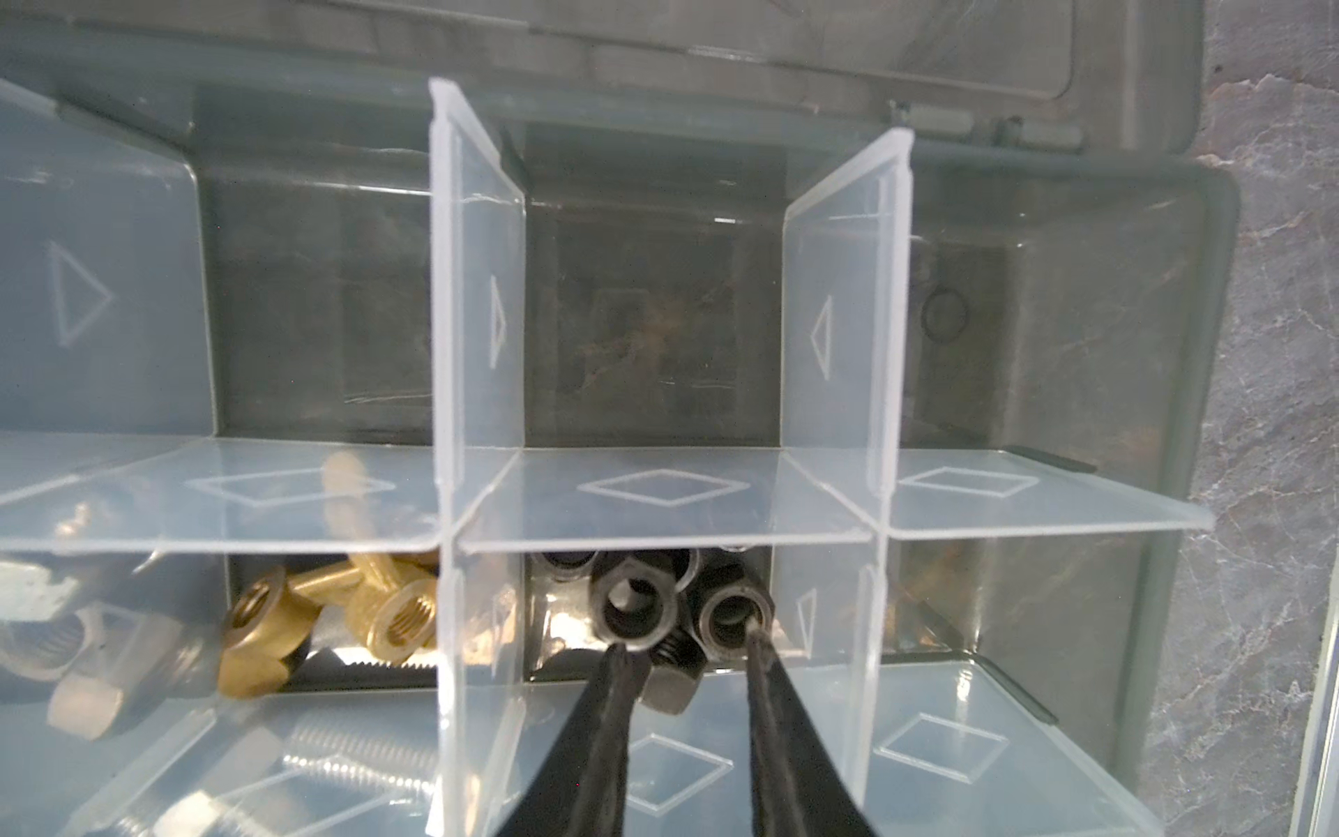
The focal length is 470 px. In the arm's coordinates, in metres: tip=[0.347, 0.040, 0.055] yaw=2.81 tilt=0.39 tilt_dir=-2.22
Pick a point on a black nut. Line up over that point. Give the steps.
Black nut: at (634, 605)
Going straight down, the gripper lands at: (684, 608)
Error right in the picture ≈ -0.012 m
Error up in the picture ≈ -0.001 m
Picture right, in the arm's axes = (cos(yaw), sin(yaw)) = (cos(2.81), sin(2.81)) = (-0.946, 0.326)
Picture up, in the arm's axes = (-sin(yaw), cos(yaw)) = (-0.326, -0.946)
Move = error right × picture right + error up × picture up = -0.012 × (-0.946, 0.326) + (-0.001) × (-0.326, -0.946) = (0.012, -0.003) m
New position = tip + move = (0.347, 0.040) + (0.012, -0.003) = (0.359, 0.037) m
Distance to move = √(0.012² + (-0.003)²) = 0.012 m
Lined up to begin with (within 0.02 m)? 0.012 < 0.02, so yes
